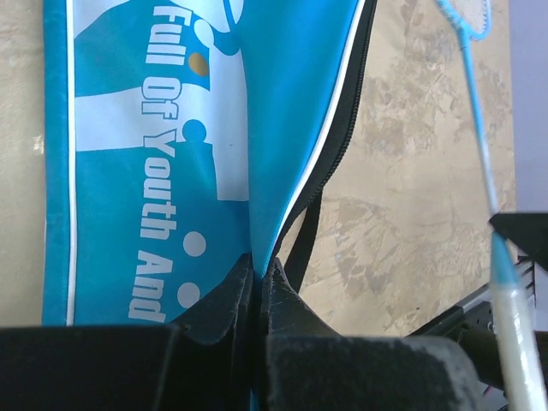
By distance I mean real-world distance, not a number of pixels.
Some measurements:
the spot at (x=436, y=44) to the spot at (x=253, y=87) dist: 36.8 cm
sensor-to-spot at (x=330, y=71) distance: 13.9 cm
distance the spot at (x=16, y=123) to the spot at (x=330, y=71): 16.5 cm
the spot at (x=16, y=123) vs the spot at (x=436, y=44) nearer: The spot at (x=16, y=123)
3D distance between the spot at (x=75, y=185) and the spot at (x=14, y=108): 5.5 cm
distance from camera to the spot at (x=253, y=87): 15.2 cm
